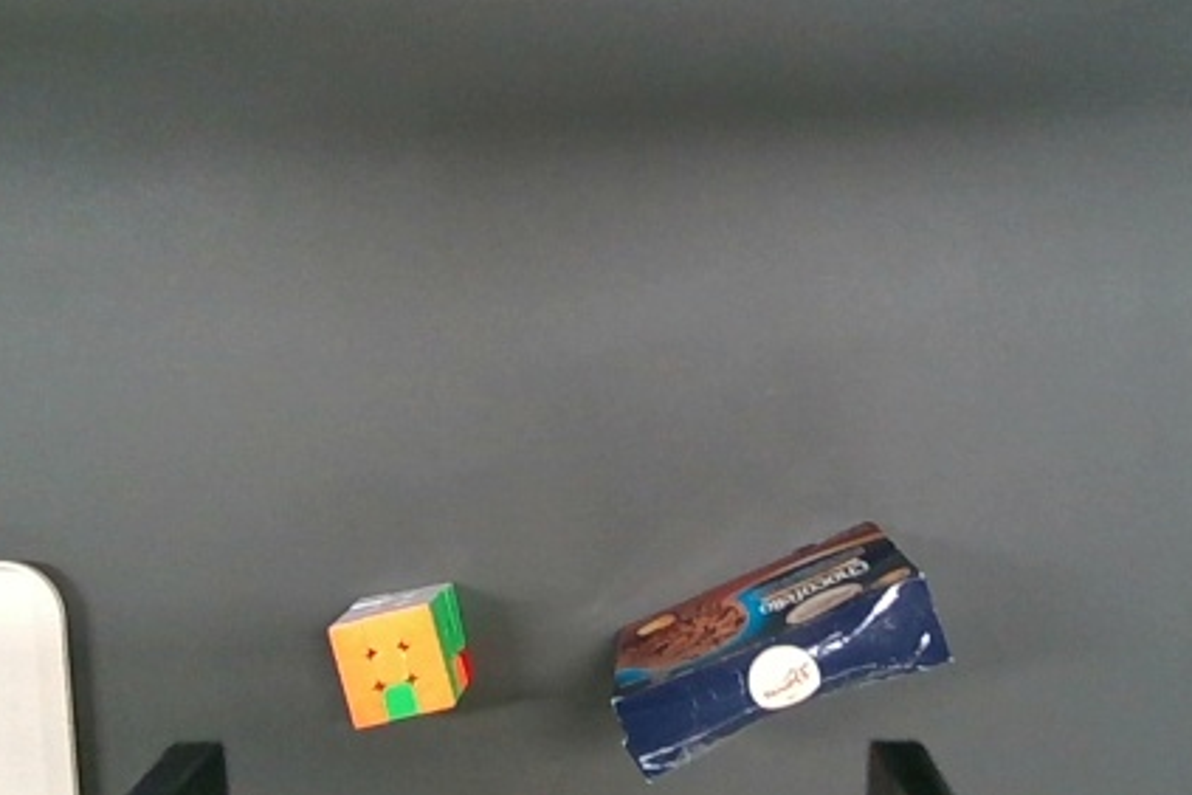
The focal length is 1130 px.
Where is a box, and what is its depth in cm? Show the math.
Location: (838, 613)
Endpoints: (614, 707), (926, 584)
Size in the image = √((926 − 614)² + (707 − 584)²) = 335 px
Physical size ≈ 15.5 cm
Distance from the camera = focal length × physical size ÷ size in the image = 1130 × 15.5 ÷ 335 = 52.3 cm
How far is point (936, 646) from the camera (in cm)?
50.3
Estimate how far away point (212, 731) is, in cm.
65.6
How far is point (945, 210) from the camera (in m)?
0.615
